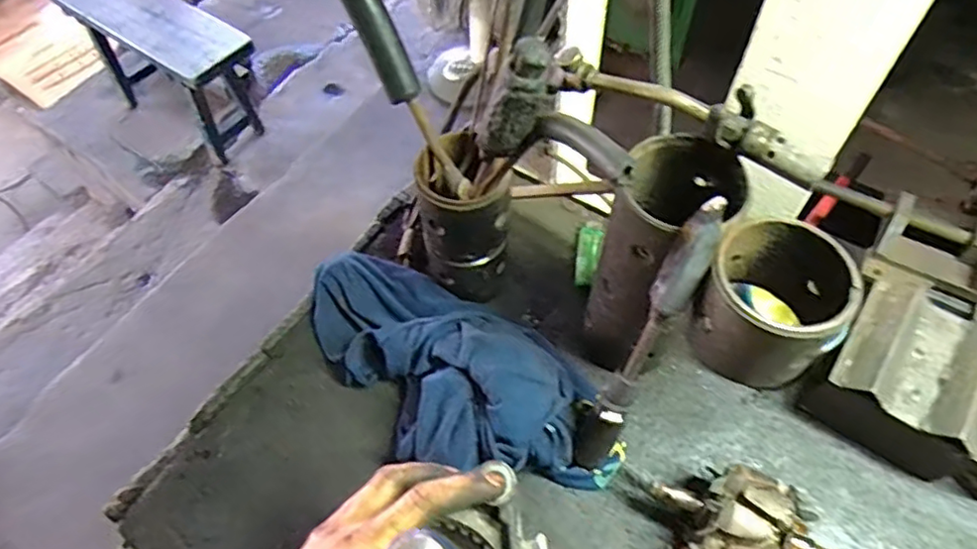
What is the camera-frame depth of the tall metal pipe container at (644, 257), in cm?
52.0
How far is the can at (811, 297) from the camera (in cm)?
41.6
